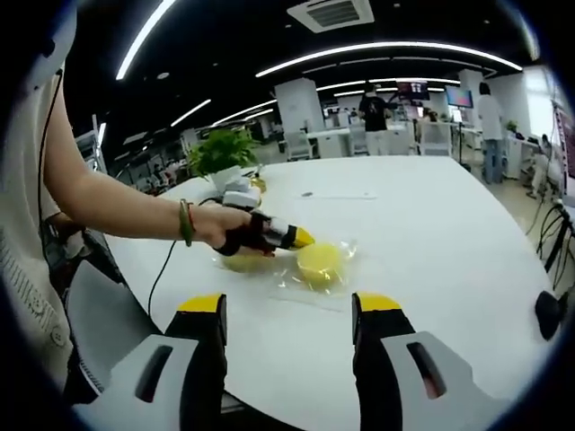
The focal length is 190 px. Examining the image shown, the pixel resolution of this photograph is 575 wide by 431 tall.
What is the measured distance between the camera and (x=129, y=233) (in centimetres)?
21.4

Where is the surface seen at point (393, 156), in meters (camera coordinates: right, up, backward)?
(0.609, 0.328, -0.945)

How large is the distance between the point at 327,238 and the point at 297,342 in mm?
249

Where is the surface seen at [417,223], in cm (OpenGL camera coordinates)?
(30.3, -2.4, -37.4)

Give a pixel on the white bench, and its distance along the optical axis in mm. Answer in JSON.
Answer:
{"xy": [431, 224], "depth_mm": 350}

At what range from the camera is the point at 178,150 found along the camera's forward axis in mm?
4917

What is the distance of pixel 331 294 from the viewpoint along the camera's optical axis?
0.906ft

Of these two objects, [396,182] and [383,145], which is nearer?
[396,182]

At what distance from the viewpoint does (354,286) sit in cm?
27.8

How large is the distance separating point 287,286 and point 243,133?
794 mm

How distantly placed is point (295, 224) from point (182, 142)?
5.95m

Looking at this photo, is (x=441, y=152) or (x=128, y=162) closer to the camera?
(x=441, y=152)

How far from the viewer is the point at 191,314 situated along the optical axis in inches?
3.02

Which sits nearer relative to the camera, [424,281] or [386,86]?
[424,281]

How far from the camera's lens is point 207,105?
186.81 inches

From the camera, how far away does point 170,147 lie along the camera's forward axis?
4.76 m

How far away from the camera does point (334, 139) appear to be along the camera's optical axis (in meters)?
3.08

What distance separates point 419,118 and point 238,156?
3242 millimetres
